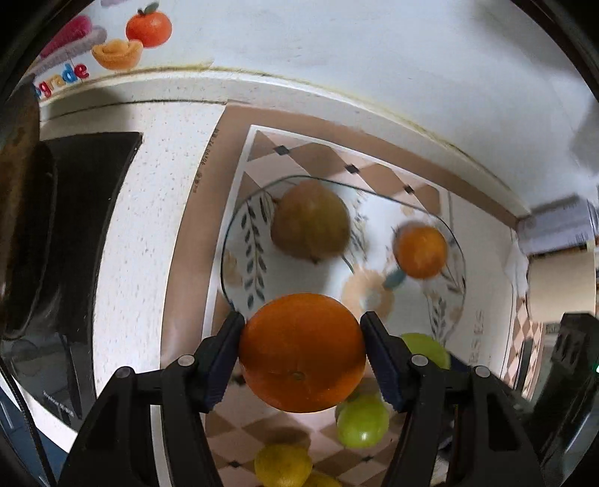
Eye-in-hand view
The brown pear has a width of 6 cm.
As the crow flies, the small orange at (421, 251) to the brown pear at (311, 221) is 12 cm.
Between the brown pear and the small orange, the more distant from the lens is the small orange.
